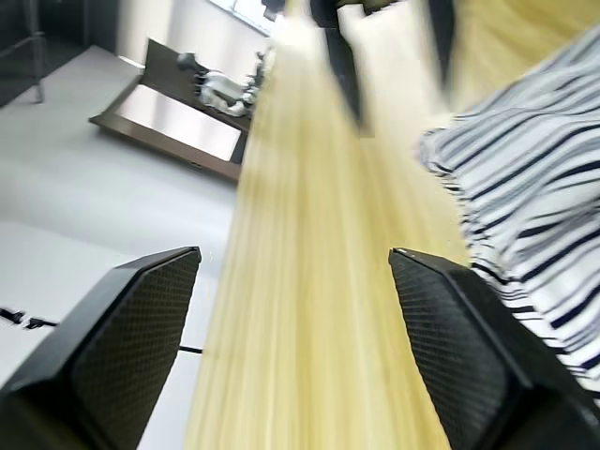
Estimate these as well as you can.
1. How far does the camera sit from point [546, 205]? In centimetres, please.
15.7
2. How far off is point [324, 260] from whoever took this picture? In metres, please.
0.384
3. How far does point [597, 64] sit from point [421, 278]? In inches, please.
7.5
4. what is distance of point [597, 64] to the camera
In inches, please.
6.1
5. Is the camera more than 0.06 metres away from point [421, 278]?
Yes
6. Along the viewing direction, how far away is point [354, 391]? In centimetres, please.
25.7
